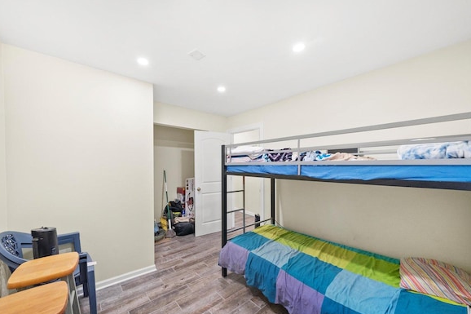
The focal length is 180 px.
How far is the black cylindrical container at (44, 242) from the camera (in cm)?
138.2
